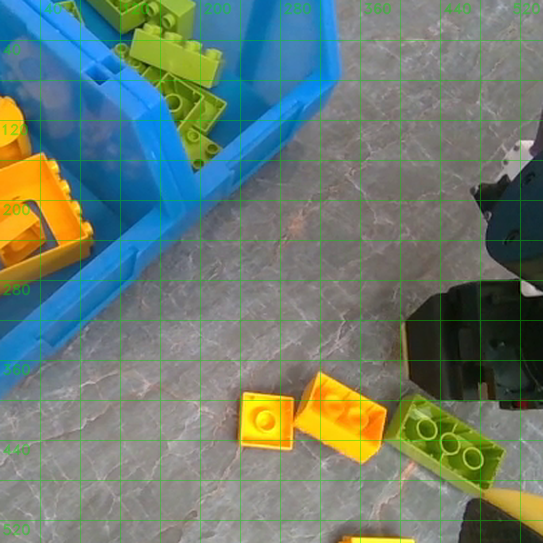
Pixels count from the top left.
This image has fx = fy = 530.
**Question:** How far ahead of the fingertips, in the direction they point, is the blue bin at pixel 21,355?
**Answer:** 0.169 metres.

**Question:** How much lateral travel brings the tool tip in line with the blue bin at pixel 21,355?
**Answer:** Left: 0.095 metres.

